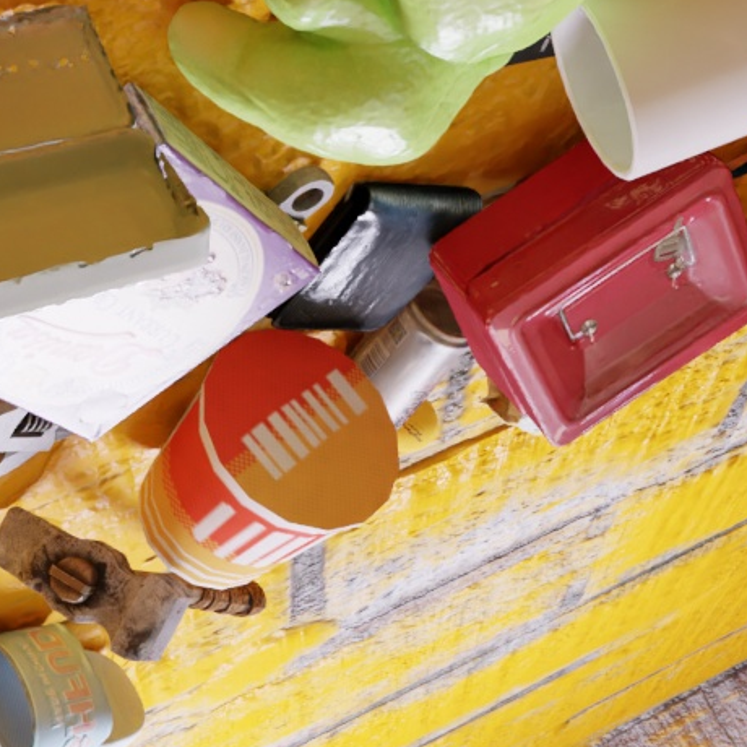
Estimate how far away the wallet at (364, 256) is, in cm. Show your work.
Edge pixels: (274, 324), (481, 197)
True size ≈ 13.3 cm
Size in pixels = √((481 - 274)² + (324 - 197)²) = 243 px
Focal length ≈ 1490 px
Distance = focal length × true size / size in pixels = 1490 × 13.3 / 243 = 81.6 cm
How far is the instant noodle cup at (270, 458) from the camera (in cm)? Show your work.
Edge pixels: (253, 330), (253, 580)
True size ≈ 14.6 cm
Size in pixels = 580 - 330 = 250 px
Distance = focal length × true size / size in pixels = 1490 × 14.6 / 250 = 87.0 cm
